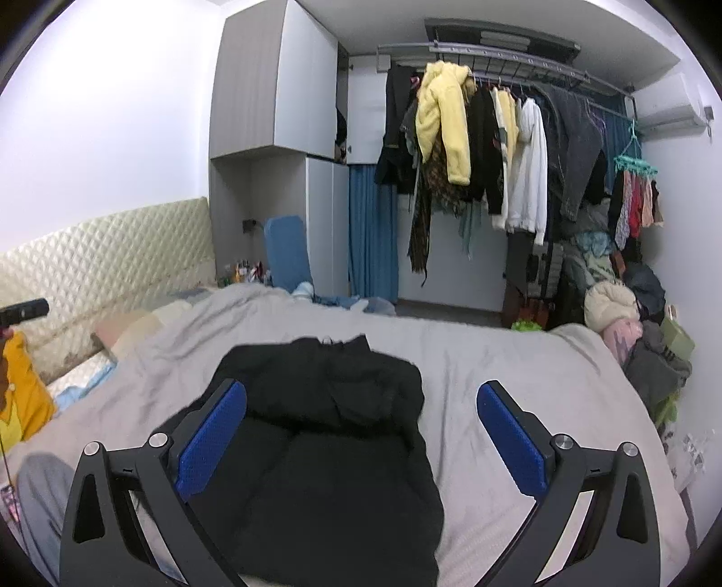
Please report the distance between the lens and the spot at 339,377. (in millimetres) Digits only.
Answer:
568
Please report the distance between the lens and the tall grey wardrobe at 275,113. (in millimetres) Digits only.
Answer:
1090
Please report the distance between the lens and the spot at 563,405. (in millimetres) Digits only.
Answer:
541
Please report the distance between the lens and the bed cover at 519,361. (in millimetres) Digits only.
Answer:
748
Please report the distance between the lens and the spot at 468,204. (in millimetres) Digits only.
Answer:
1626
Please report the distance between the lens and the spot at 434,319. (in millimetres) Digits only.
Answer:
2323
